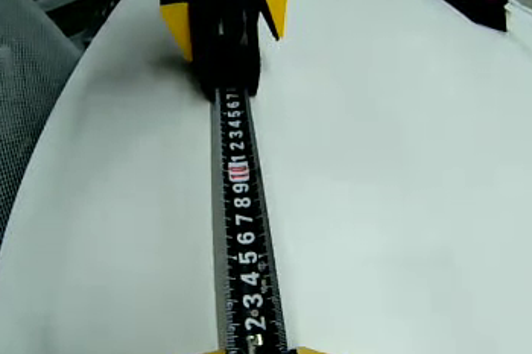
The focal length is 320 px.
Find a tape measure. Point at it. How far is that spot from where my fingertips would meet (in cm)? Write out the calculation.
Where the fingertips would meet: pixel (269, 338), depth ≈ 12.5 cm
Tape measure: pixel (254, 330), depth ≈ 12.0 cm
Ahead = object depth − fingertip depth = 12.0 − 12.5 = -0.5 cm
Right of the fingertips ≈ -0.6 cm
Down from the fingertips ≈ -0.6 cm
Distance = √(ahead² + right² + down²) = √((-0.5)² + (-0.6)² + (-0.6)²) = 1.0 cm
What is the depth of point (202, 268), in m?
0.149
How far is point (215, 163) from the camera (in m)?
0.183
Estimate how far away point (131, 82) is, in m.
0.243
